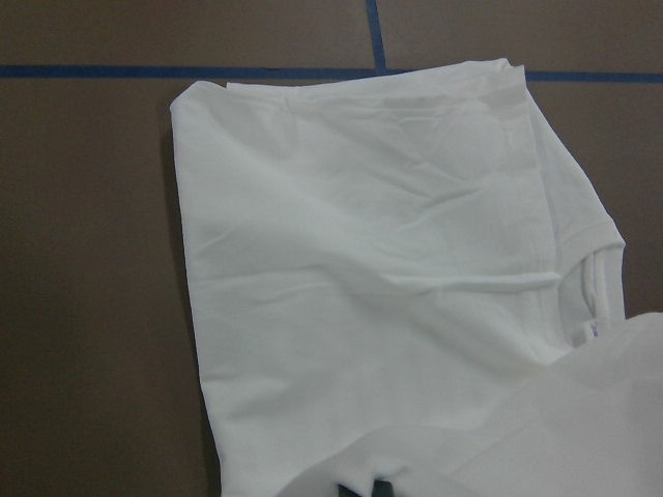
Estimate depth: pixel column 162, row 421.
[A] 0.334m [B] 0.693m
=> A
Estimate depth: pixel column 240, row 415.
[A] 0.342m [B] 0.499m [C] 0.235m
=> A
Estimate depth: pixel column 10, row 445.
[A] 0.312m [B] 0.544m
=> A
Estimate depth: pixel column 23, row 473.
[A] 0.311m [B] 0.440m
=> A
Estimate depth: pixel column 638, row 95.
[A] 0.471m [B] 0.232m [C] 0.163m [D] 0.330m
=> A
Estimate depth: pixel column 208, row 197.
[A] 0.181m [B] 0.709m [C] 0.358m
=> C
